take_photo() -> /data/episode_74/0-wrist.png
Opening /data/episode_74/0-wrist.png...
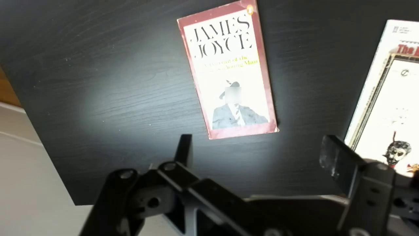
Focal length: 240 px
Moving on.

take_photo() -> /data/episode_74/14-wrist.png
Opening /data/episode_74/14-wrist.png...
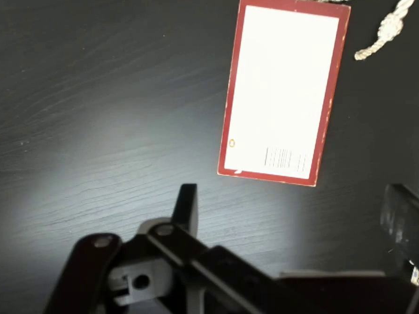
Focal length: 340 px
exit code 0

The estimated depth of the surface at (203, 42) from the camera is three hundred sixty-five millimetres.
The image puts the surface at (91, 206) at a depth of four hundred sixteen millimetres.
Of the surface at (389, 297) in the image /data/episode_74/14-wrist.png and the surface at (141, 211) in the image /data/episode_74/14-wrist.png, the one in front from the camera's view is the surface at (389, 297) in the image /data/episode_74/14-wrist.png.
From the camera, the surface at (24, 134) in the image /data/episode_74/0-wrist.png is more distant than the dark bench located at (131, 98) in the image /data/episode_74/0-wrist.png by five hundred thirty-seven millimetres.
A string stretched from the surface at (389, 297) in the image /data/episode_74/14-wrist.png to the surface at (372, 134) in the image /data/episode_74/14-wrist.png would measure three hundred five millimetres.
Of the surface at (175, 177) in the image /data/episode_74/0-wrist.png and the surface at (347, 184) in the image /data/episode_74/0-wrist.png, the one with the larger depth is the surface at (347, 184) in the image /data/episode_74/0-wrist.png.
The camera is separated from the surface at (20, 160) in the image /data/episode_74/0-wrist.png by eight hundred eighteen millimetres.
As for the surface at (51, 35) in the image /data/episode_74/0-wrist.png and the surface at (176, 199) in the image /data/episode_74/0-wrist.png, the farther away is the surface at (51, 35) in the image /data/episode_74/0-wrist.png.
